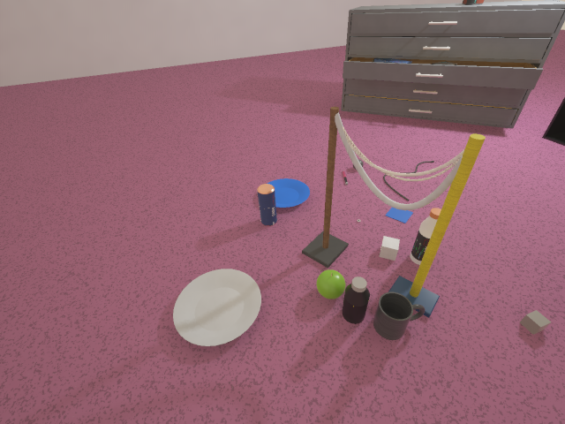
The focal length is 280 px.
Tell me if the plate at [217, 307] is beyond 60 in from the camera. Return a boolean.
false
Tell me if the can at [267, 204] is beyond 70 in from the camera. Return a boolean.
false
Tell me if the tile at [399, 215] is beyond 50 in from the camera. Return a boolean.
false
